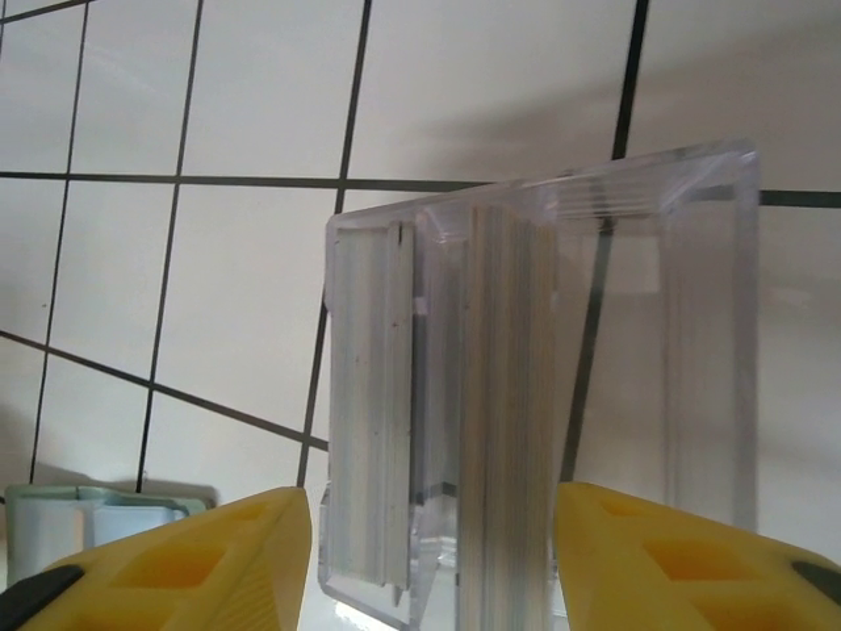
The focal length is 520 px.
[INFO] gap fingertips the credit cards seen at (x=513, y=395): 2.6 centimeters
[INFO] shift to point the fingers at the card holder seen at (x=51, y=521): 19.7 centimeters left and 14.4 centimeters down
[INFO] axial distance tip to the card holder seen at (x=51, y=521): 12.7 centimeters
